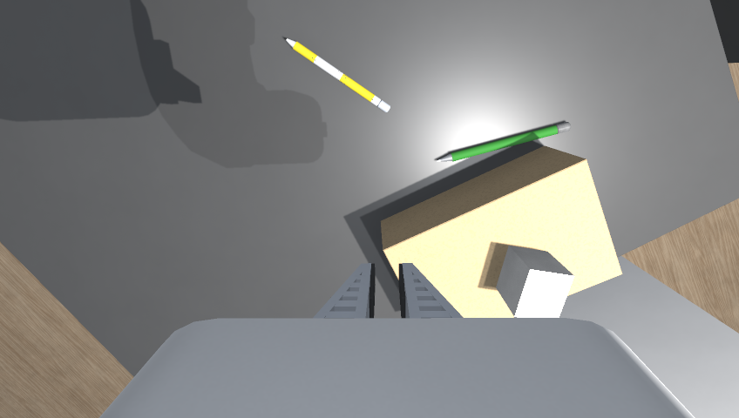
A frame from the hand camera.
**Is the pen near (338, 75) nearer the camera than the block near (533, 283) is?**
nope

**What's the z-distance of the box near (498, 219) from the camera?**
31.3 centimetres

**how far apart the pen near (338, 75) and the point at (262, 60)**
7.3 centimetres

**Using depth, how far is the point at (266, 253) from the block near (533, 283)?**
27.2 centimetres

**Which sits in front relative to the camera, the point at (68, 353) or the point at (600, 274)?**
the point at (600, 274)

